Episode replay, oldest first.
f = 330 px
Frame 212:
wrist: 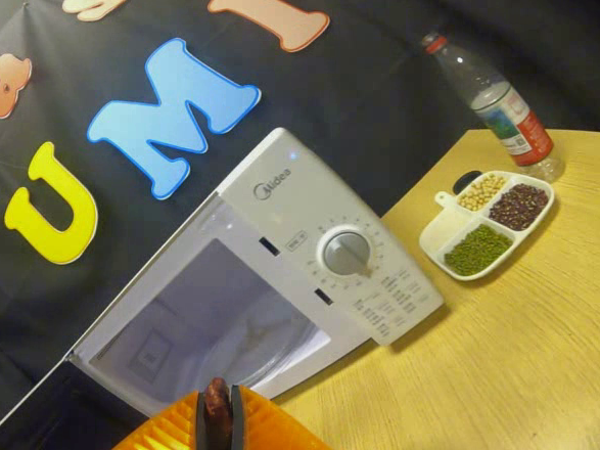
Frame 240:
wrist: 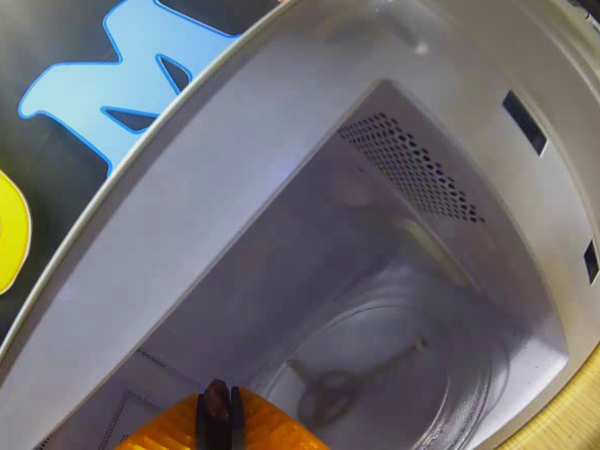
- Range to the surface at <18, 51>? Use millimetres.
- about 393 mm
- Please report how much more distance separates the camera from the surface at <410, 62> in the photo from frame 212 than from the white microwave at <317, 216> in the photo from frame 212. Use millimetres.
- about 405 mm
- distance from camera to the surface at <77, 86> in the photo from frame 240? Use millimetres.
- about 421 mm
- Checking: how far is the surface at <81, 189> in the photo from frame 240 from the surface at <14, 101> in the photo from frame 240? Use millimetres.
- about 261 mm
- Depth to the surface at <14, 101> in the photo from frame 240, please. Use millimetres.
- about 398 mm
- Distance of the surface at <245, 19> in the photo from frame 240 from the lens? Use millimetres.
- about 467 mm
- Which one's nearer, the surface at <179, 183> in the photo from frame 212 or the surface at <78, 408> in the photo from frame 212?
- the surface at <78, 408> in the photo from frame 212
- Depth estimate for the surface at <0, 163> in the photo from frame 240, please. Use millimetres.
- about 397 mm
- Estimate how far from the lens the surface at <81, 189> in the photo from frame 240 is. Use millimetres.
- about 430 mm
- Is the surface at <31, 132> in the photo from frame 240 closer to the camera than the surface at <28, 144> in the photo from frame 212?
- yes
